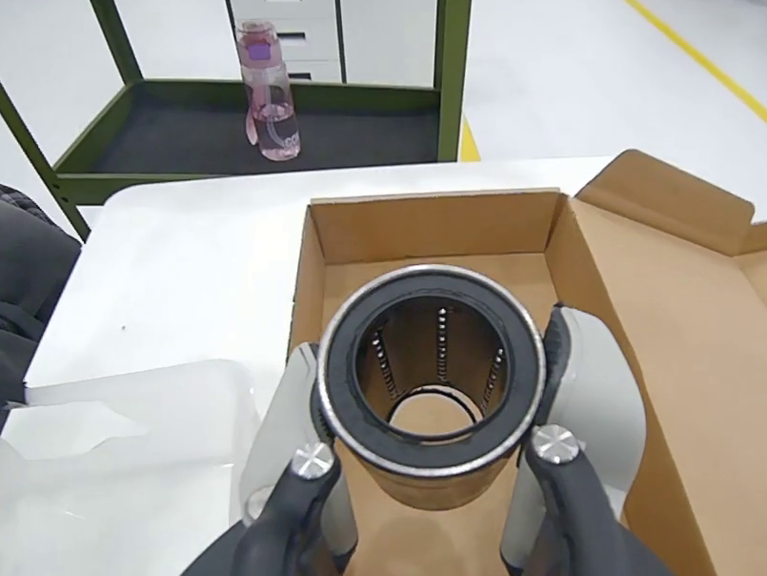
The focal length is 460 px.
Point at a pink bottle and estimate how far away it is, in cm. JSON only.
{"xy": [272, 127], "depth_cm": 79.8}
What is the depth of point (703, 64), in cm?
216.0
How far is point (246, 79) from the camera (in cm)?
73.8
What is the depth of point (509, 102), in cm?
180.2
